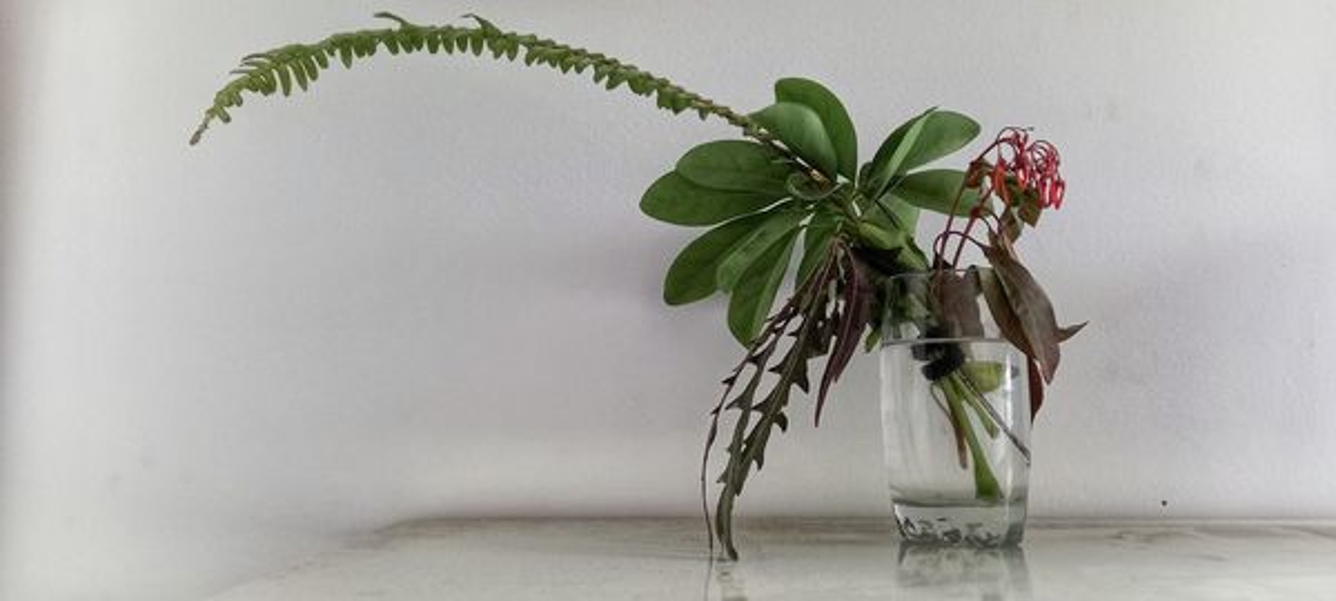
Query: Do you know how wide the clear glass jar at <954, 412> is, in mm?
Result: 64
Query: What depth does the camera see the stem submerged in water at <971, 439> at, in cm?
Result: 72.3
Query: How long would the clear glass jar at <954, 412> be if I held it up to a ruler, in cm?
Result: 11.8
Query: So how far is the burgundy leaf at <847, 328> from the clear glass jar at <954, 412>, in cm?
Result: 6.3
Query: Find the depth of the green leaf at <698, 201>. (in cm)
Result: 81.2
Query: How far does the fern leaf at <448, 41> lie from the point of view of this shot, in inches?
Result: 28.6
